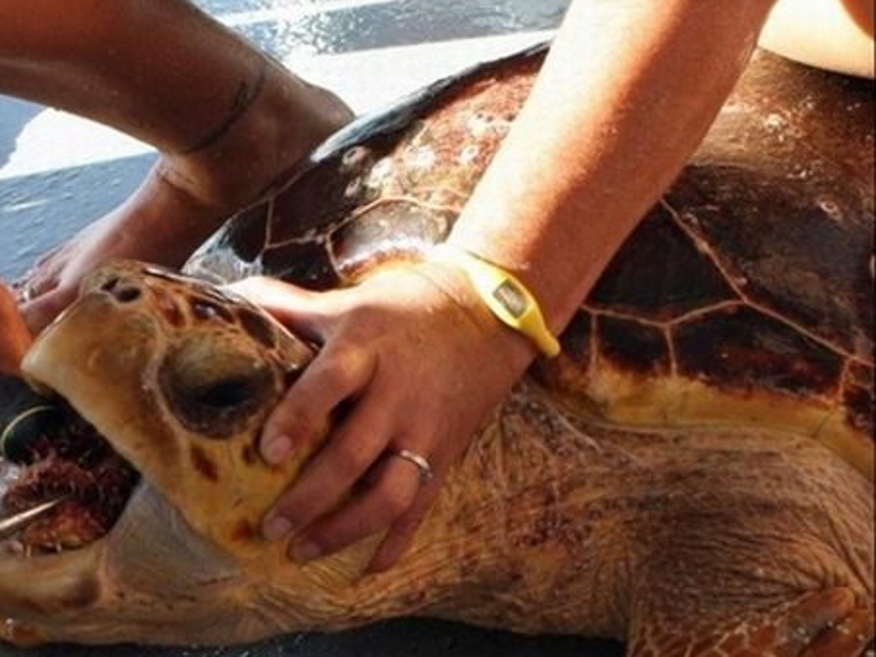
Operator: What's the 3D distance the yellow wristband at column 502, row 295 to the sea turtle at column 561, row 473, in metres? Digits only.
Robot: 0.19
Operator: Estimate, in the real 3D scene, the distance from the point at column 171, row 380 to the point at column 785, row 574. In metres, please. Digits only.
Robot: 0.40
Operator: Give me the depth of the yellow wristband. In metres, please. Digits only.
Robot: 1.42
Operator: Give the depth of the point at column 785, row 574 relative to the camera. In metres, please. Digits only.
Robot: 1.56
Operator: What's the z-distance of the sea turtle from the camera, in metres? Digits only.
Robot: 1.58
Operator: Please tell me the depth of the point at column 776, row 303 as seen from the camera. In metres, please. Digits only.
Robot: 1.55
